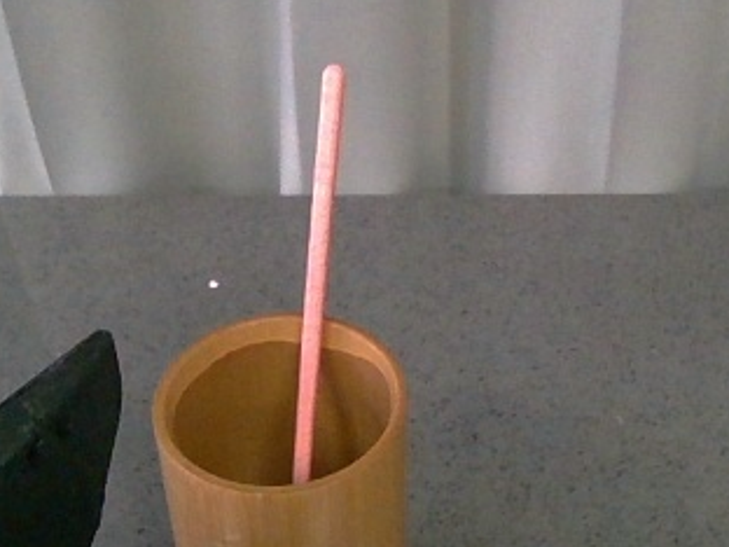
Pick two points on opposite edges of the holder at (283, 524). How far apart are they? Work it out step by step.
True size ≈ 7.7 cm
Opposite edges: (169, 507), (405, 507)
Apparent size = 405 − 169 = 236 px
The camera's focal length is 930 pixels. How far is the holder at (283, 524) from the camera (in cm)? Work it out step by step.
Distance from the camera = focal length × true size ÷ apparent size = 930 × 7.7 ÷ 236 = 30.3 cm
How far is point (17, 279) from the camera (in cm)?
57.1
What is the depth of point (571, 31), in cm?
59.0
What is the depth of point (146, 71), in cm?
62.1
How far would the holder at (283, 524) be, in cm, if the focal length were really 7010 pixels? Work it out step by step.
Distance from the camera = focal length × true size ÷ apparent size = 7010 × 7.7 ÷ 236 = 228.7 cm
